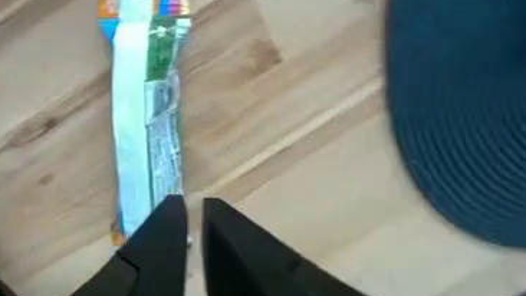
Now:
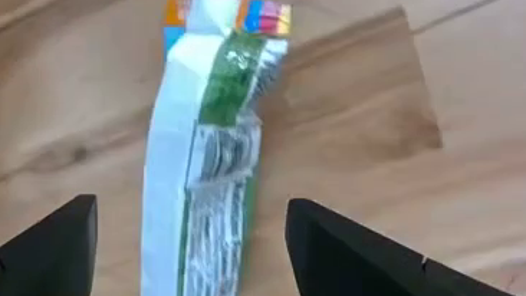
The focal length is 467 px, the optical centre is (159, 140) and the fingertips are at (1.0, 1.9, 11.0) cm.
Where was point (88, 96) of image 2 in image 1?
[49, 81]
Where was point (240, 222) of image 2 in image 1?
[176, 139]
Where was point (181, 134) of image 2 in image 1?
[136, 91]
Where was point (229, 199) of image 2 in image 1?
[168, 125]
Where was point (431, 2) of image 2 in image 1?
out of view
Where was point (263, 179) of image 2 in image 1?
[182, 107]
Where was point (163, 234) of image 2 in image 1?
[134, 160]
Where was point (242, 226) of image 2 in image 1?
[178, 142]
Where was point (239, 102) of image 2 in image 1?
[169, 62]
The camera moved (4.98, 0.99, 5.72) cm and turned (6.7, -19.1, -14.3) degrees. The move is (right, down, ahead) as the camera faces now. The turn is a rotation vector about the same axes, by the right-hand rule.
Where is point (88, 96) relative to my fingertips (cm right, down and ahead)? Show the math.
In image 1: (49, 81)
Lens distortion: small
Without the rotation = (49, 81) rotated by (-6.7, 19.1, 14.3) degrees = (216, 131)
Parallax in x = 216 − 88 = 128 px
Pixels from centre = 216 − 159 = 57 px
Depth = (focal length × move right − pixels from centre × move ahead) / parallax = (467 × 4.98 − 57 × 5.72) / 128 = (2325.66 − 326.04) / 128 = 1999.62 / 128 = 15.6 cm
Right of the camera = (x − centre x) × depth / focal length = (88 − 159) × 15.6 / 467 = -2.4 cm
Down from the camera = (y − centre y) × depth / focal length = (96 − 140) × 15.6 / 467 = -1.5 cm
From the fingertips = (right, down, depth) − fingertips = (-2.4, -1.5, 15.6) − (1.0, 1.9, 11.0) = (-3.4, -3.4, 4.6) cm
Between the fingers? no
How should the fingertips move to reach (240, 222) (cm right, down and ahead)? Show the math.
In image 1: (176, 139)
Lens distortion: small
Without the rotation = (176, 139) rotated by (-6.7, 19.1, 14.3) degrees = (332, 221)
Parallax in x = 332 − 240 = 92 px
Pixels from centre = 332 − 159 = 173 px
Depth = (focal length × move right − pixels from centre × move ahead) / parallax = (467 × 4.98 − 173 × 5.72) / 92 = (2325.66 − 989.56) / 92 = 1336.1 / 92 = 14.5 cm
Right of the camera = (x − centre x) × depth / focal length = (240 − 159) × 14.5 / 467 = 2.5 cm
Down from the camera = (y − centre y) × depth / focal length = (222 − 140) × 14.5 / 467 = 2.5 cm
From the fingertips = (right, down, depth) − fingertips = (2.5, 2.5, 14.5) − (1.0, 1.9, 11.0) = (1.5, 0.6, 3.5) cm
Between the fingers? no
